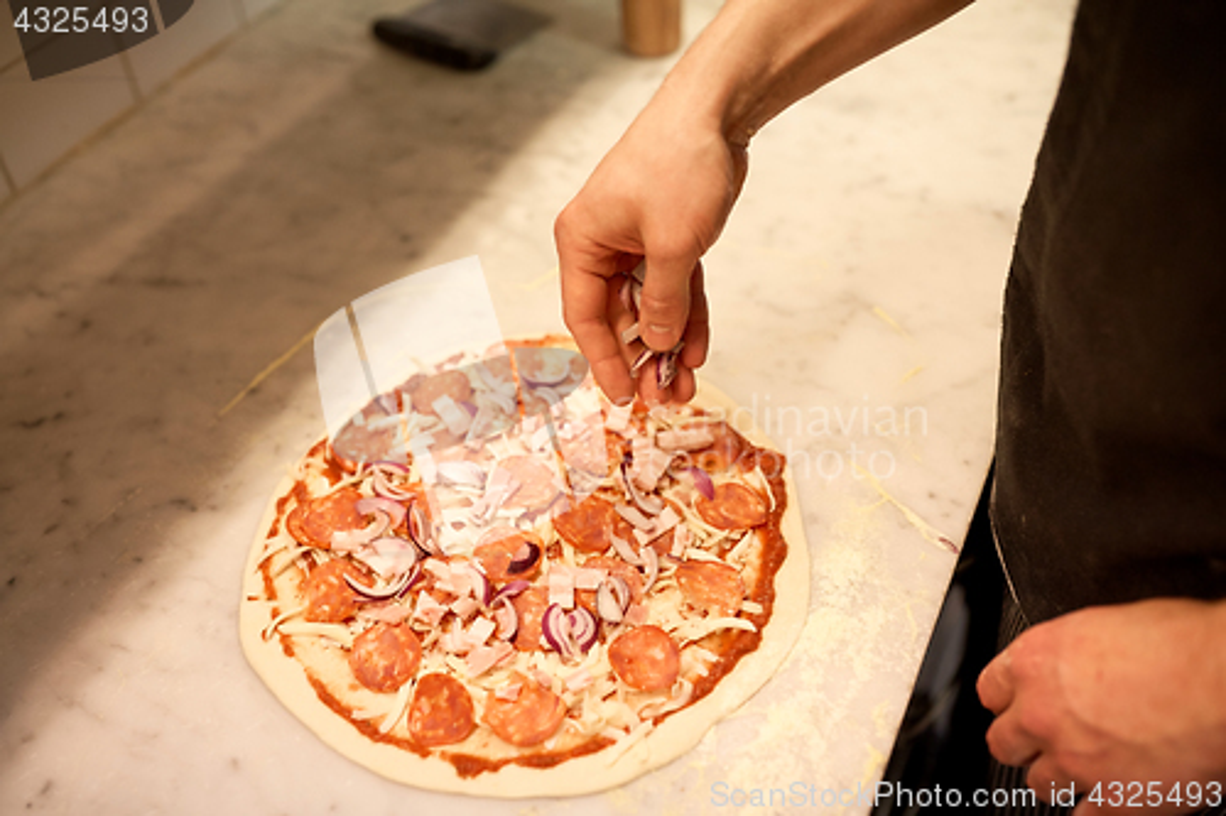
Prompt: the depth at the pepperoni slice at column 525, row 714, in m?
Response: 0.583 m

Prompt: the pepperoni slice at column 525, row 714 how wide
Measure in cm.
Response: 4.2 cm

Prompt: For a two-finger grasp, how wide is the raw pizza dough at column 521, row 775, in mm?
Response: 276 mm

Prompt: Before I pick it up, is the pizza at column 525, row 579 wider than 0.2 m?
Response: yep

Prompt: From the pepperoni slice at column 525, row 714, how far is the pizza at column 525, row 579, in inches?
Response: 3.4 in

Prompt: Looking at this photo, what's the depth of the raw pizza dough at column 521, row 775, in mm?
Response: 573 mm

